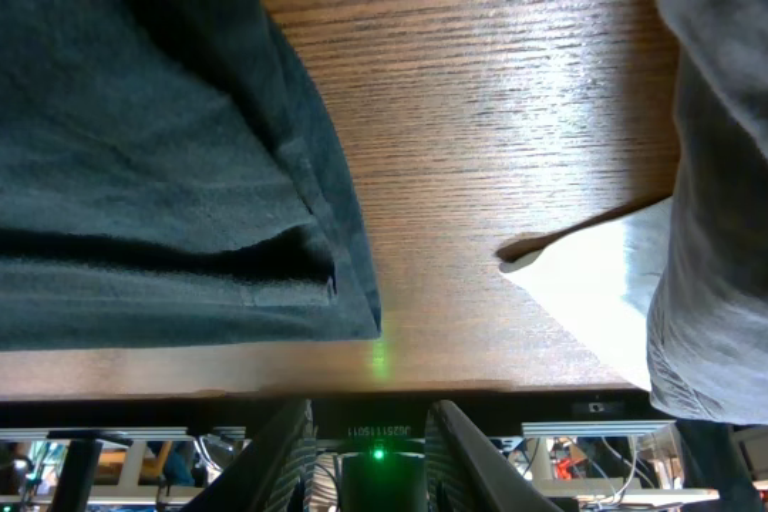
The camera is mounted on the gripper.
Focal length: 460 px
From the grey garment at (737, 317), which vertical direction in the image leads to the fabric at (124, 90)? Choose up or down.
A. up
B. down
A.
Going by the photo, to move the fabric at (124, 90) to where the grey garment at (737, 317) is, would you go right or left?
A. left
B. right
B.
